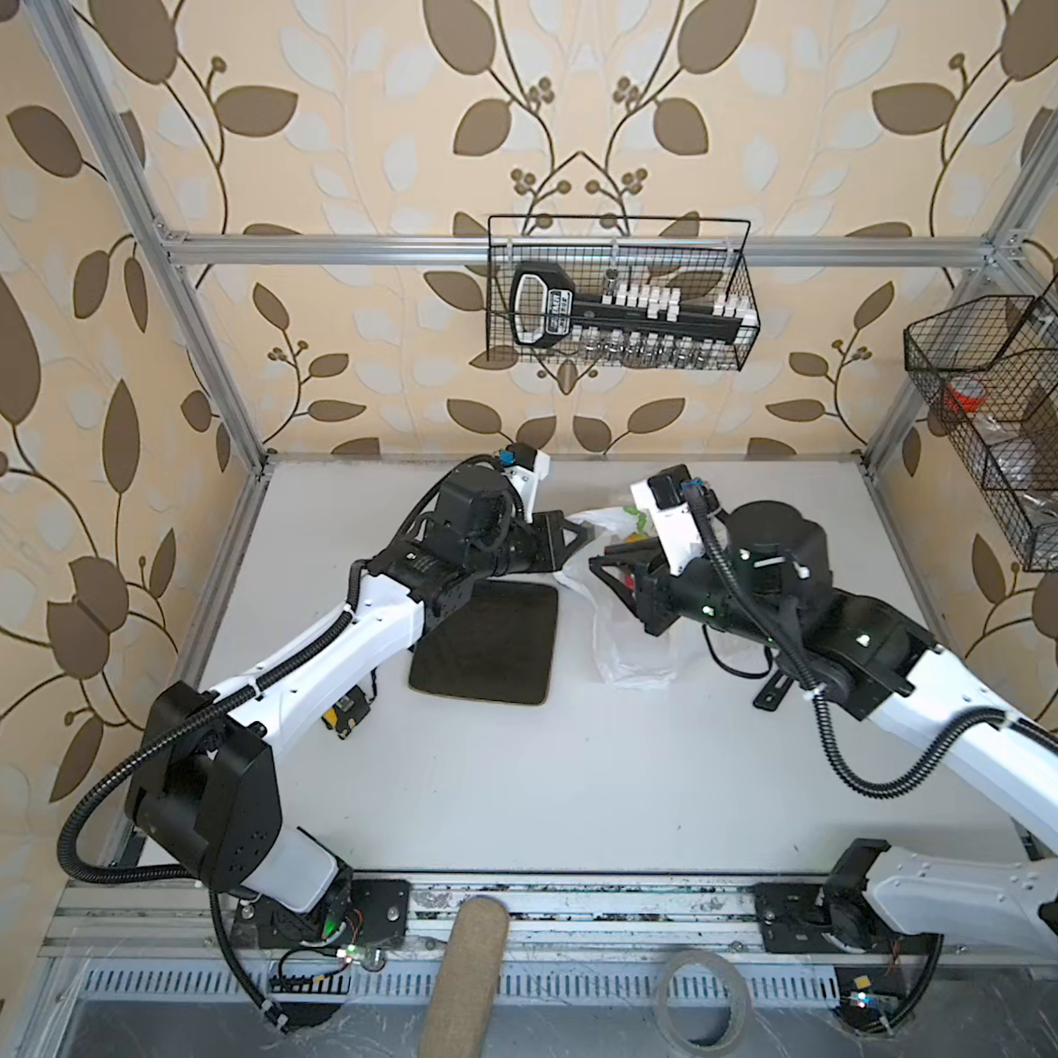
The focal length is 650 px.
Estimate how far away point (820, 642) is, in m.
0.490
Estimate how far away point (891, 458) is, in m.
1.226
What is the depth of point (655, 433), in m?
1.229
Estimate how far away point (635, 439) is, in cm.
123.9
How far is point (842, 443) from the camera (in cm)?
123.5
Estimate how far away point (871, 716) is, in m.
0.478
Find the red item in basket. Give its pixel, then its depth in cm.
(964, 393), 89.5 cm
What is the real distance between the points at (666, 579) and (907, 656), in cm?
19.1
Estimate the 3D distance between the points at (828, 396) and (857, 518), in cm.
22.6
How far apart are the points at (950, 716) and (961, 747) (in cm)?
2.0
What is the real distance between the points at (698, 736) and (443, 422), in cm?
69.4
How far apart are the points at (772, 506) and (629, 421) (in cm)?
71.6
